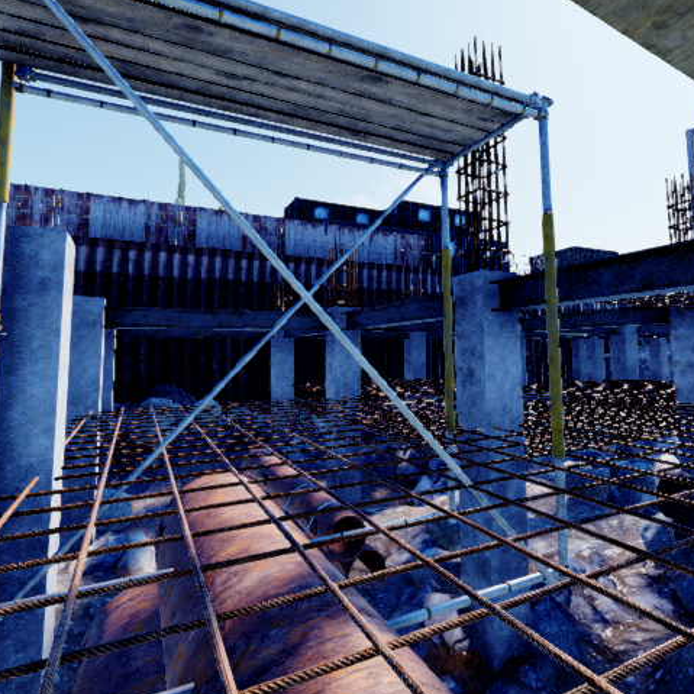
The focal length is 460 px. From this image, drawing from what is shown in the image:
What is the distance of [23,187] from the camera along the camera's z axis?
18.5 metres

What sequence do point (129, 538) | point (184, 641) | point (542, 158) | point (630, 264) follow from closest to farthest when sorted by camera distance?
point (184, 641) < point (542, 158) < point (630, 264) < point (129, 538)

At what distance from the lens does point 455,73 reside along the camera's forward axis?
11.1 feet

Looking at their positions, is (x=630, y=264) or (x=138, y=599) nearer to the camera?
(x=630, y=264)

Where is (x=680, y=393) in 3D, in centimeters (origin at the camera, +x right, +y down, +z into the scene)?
(616, 84, 814)

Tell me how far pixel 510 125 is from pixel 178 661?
481cm

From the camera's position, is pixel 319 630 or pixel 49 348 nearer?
pixel 319 630

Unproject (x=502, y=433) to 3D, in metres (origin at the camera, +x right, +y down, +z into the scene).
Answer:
(1.97, 1.07, 5.80)

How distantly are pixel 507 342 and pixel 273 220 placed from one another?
18291 millimetres

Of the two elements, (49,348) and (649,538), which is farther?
(649,538)

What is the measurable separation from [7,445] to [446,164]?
15.7ft

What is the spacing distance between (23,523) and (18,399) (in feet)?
3.12

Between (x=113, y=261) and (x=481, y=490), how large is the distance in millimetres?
17490

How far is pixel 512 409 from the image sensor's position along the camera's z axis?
5.88 m

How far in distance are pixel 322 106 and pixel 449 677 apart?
254 inches

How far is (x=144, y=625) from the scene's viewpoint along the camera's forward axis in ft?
15.5

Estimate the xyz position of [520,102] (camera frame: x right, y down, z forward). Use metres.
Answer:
(1.55, -2.18, 3.82)

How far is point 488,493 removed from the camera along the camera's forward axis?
3101 millimetres

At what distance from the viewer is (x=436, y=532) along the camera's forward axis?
26.9ft

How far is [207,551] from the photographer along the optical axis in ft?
12.4

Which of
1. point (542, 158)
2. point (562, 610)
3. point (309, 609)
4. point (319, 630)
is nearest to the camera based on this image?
point (319, 630)

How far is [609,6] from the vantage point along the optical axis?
108 centimetres

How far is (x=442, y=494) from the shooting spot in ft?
39.7
